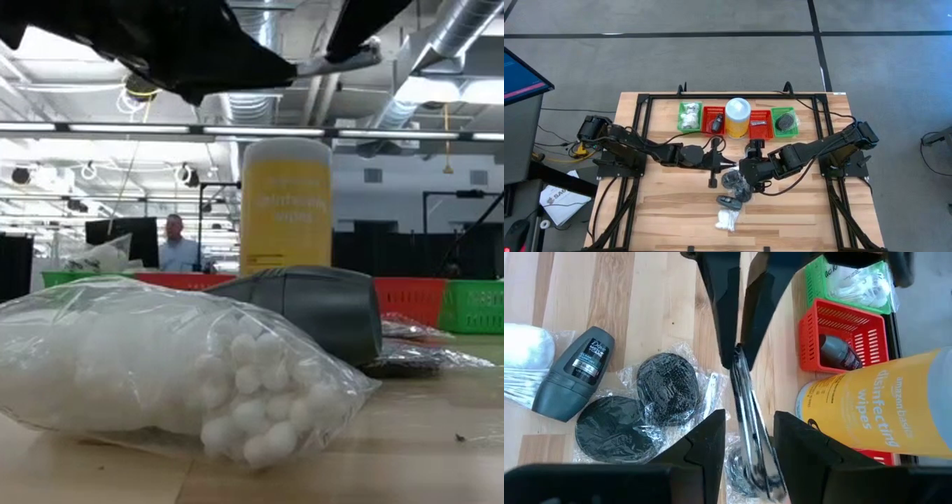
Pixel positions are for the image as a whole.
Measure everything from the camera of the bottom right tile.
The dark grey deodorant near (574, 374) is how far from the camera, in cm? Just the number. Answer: 22.8
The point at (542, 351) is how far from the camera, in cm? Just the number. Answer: 23.7
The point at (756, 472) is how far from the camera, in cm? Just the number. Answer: 9.9
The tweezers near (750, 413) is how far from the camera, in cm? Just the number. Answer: 10.9
